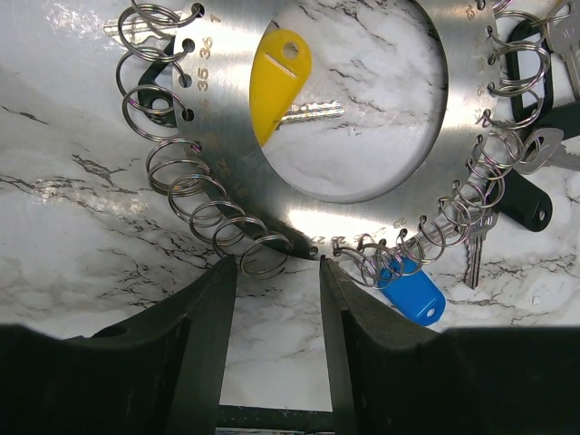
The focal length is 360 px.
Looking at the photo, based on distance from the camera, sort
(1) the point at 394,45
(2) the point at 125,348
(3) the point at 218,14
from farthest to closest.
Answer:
(1) the point at 394,45 → (3) the point at 218,14 → (2) the point at 125,348

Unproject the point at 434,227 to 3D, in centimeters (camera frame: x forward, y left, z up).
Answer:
(17.3, -6.9, -0.3)

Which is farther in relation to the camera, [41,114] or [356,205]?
[356,205]

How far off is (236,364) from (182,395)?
0.100 m

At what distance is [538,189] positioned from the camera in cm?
18.0

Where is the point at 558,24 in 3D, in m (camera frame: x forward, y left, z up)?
(0.160, -0.121, 0.089)

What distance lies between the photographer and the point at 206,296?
0.327 feet

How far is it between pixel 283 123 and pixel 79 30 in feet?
0.252

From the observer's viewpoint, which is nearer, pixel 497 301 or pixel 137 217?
pixel 137 217

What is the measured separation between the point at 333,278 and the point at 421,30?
0.363 feet

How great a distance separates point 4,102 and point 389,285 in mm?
170

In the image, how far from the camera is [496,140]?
0.169 meters

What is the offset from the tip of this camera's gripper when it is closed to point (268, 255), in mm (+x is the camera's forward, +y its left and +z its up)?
(8, 4, 4)

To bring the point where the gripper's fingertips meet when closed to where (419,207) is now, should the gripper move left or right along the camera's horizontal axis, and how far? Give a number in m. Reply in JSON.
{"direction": "right", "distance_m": 0.065}

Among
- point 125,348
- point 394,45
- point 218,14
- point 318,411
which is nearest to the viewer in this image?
point 125,348

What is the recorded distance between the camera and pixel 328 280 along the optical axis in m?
0.117

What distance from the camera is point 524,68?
16.1 cm

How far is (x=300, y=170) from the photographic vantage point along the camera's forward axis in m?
0.150

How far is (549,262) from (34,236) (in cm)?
25.5

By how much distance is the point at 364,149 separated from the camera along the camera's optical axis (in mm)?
155

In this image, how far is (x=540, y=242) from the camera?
0.196 m

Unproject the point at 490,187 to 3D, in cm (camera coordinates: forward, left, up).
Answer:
(16.6, -9.4, 1.6)

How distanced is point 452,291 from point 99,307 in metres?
0.171

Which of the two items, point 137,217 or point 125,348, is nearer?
point 125,348

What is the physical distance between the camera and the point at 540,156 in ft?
0.571

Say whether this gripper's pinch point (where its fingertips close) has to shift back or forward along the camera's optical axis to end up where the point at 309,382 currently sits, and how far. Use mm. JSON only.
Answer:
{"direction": "forward", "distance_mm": 34}

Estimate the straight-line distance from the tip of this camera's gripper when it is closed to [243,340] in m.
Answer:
0.044
